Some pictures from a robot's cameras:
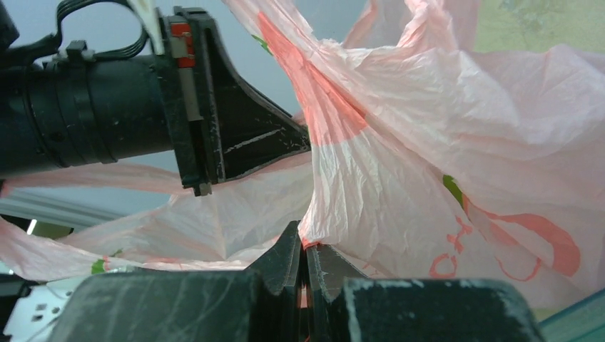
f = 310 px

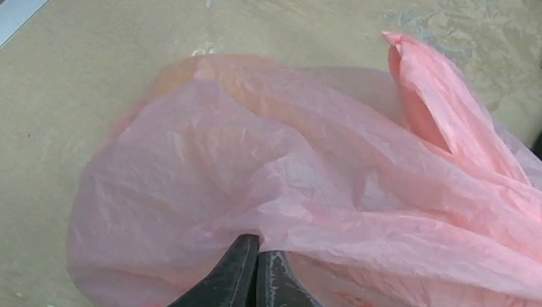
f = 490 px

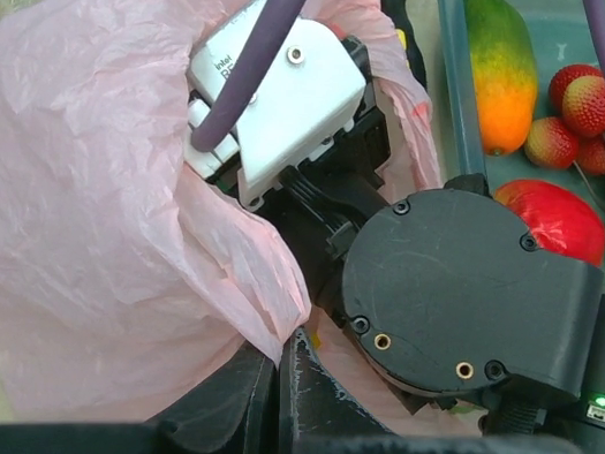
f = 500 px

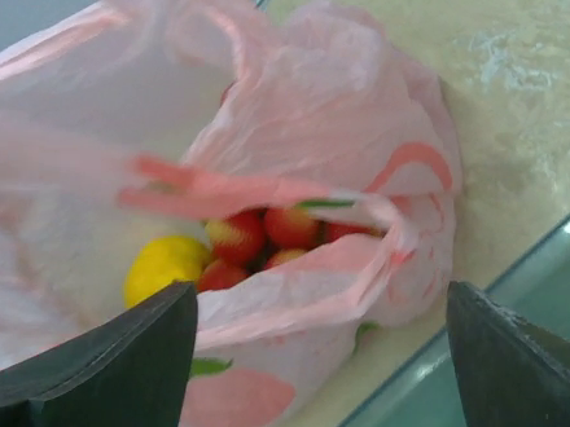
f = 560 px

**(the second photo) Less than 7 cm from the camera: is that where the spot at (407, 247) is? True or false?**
False

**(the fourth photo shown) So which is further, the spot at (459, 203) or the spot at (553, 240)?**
spot at (459, 203)

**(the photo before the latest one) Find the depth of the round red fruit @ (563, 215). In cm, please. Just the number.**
29.0

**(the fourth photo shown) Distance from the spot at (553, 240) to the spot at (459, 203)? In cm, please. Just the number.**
11.9

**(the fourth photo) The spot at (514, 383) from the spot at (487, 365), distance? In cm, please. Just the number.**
1.5

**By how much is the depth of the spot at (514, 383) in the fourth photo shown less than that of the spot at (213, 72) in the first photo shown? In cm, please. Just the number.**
7.8

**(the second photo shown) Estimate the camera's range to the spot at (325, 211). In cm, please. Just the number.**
15.0

